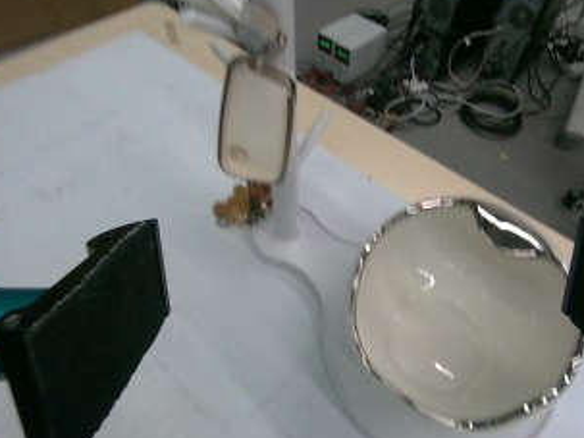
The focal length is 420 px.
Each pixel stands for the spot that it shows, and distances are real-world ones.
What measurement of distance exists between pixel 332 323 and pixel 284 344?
3.9cm

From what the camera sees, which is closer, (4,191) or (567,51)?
(4,191)

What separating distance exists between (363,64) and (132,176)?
51.05 inches

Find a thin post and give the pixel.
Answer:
(284, 180)

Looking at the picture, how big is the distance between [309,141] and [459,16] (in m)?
1.372

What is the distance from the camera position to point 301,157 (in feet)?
0.967

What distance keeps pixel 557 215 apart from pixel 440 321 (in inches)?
43.61

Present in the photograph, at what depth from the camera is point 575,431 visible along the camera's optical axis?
26.4cm

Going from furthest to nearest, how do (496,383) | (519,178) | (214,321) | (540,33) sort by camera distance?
1. (540,33)
2. (519,178)
3. (214,321)
4. (496,383)

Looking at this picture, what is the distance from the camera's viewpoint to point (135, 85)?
0.498m

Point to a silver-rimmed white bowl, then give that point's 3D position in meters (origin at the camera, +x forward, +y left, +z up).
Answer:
(465, 307), at (0.293, -0.125, -0.064)

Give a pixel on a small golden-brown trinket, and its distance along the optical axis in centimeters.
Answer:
(241,207), 36.2 centimeters

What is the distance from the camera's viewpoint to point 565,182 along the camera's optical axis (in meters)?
1.249

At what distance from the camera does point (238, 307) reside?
0.325m

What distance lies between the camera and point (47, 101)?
0.482m

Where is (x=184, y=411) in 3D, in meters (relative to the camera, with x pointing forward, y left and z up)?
(0.281, 0.070, -0.127)

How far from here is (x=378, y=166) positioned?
44.0cm

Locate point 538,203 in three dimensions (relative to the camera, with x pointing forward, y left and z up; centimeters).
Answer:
(120.1, -73.8, 4.6)

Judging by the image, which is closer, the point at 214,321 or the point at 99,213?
the point at 214,321

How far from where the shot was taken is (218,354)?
0.995ft
